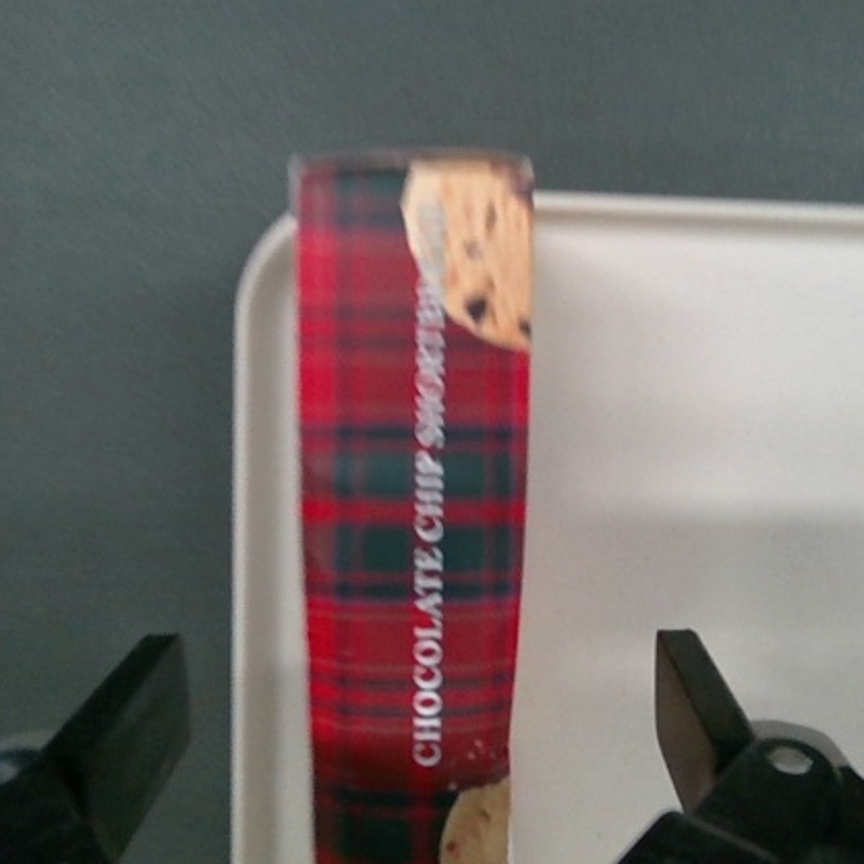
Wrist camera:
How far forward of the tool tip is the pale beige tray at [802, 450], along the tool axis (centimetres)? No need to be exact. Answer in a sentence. The axial distance from the jaws to the pale beige tray at [802, 450] is 5 cm.
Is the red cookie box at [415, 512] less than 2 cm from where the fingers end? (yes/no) No
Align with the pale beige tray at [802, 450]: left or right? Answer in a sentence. Horizontally, the pale beige tray at [802, 450] is offset from the gripper to the right.
